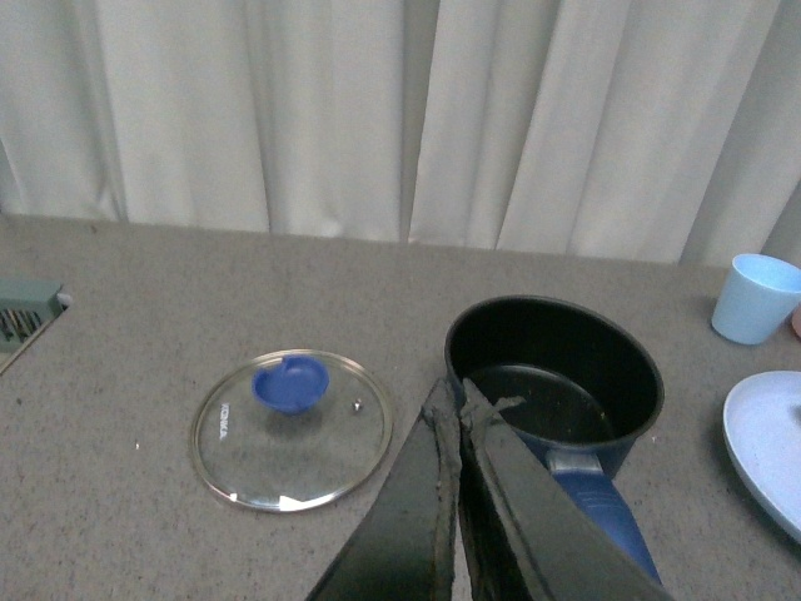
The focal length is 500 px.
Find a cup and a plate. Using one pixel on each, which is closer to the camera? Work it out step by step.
Cup: at (760, 294), depth ~ 53.0 cm
Plate: at (764, 406), depth ~ 47.8 cm
Compare the depths: 47.8 < 53.0
Closer to the camera: plate
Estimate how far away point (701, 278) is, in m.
0.693
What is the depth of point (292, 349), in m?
0.494
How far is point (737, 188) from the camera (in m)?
0.668
